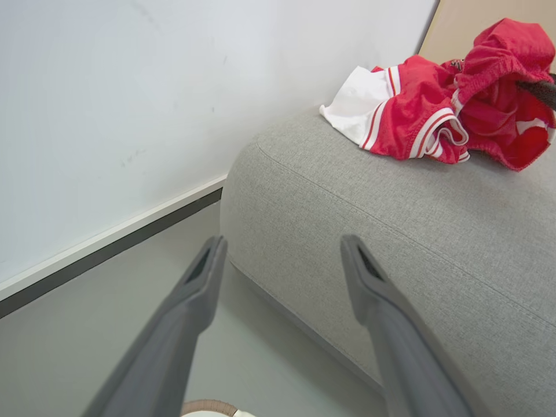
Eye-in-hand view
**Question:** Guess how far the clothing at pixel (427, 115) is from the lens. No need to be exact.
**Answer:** Close to 33 cm.

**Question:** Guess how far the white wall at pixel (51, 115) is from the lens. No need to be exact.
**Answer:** Close to 40 cm.

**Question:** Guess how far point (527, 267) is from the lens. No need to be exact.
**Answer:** Close to 28 cm.

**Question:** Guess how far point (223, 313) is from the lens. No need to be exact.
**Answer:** Close to 54 cm.

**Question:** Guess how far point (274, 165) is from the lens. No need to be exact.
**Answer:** Close to 39 cm.

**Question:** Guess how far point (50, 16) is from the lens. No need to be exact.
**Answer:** Close to 34 cm.

